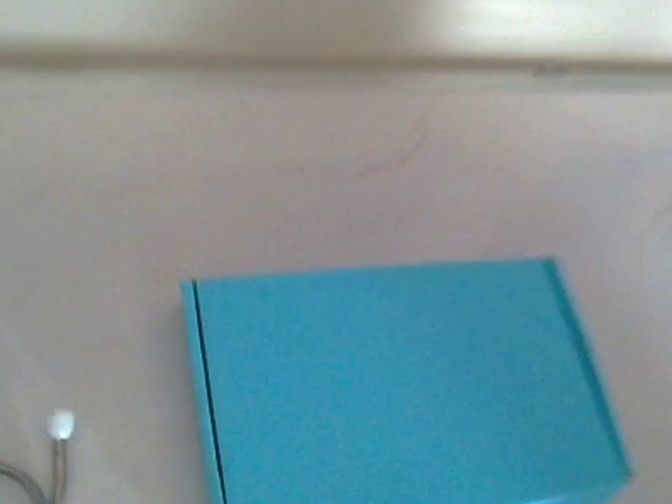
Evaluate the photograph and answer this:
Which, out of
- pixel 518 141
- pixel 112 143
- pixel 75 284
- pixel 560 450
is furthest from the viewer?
pixel 518 141

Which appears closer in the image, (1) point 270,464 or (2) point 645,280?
(1) point 270,464

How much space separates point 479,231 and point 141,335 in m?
0.208

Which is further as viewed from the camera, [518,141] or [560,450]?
[518,141]

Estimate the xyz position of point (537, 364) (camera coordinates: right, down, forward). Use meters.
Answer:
(0.104, 0.058, 0.334)

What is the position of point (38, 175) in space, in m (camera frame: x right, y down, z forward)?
(-0.155, -0.039, 0.367)

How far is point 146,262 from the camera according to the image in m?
0.352

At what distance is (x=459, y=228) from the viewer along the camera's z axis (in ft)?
1.351

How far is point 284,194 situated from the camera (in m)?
0.396

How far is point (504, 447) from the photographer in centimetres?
30.4

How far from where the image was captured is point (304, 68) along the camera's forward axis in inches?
18.64

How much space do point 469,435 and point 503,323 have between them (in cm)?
6.7

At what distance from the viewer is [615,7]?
20.14 inches

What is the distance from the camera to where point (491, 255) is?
0.405 m

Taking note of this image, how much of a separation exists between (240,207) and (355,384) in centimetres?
13.1

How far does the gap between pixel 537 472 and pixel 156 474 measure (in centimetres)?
17.4

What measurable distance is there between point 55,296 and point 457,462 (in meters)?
0.207

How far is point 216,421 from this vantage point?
284mm

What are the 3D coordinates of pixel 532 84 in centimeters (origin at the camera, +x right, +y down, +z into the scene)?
(15.2, -13.0, 51.7)

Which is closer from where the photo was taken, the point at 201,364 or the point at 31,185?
the point at 201,364

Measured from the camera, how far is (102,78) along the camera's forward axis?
41.7cm

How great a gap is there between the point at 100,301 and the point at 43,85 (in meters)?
0.146

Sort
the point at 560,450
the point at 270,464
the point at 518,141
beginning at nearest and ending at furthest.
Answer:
the point at 270,464 → the point at 560,450 → the point at 518,141
